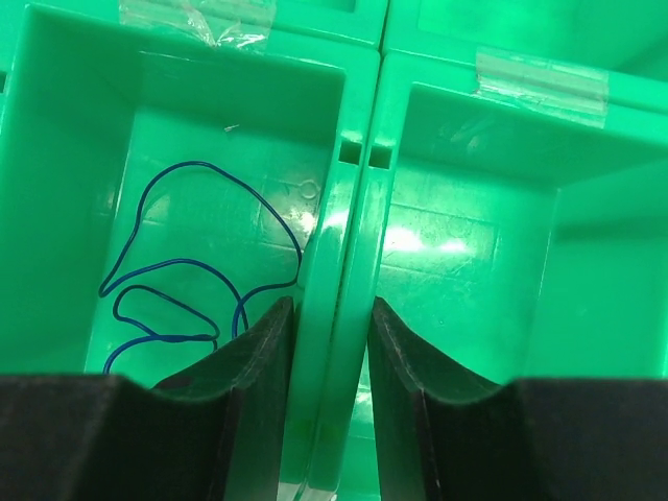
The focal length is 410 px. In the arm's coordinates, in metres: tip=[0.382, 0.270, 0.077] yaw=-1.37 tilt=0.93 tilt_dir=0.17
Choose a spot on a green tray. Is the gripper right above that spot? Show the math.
Green tray: pixel (534, 33)
Going straight down, the gripper lands at: (330, 307)
Offset right in the picture ≈ 0.108 m
Offset up in the picture ≈ 0.139 m
Picture right, in the arm's axes = (cos(yaw), sin(yaw)) = (cos(-1.37), sin(-1.37)) = (0.199, -0.980)
Picture up, in the arm's axes = (-sin(yaw), cos(yaw)) = (0.980, 0.199)
Move = offset right × picture right + offset up × picture up = 0.108 × (0.199, -0.980) + 0.139 × (0.980, 0.199) = (0.158, -0.078) m
Target = tip + move = (0.382, 0.270) + (0.158, -0.078) = (0.540, 0.192) m
Length of the move = √(0.158² + (-0.078)²) = 0.176 m
Lined up (within 0.02 m)? 0.176 ≥ 0.02, so no
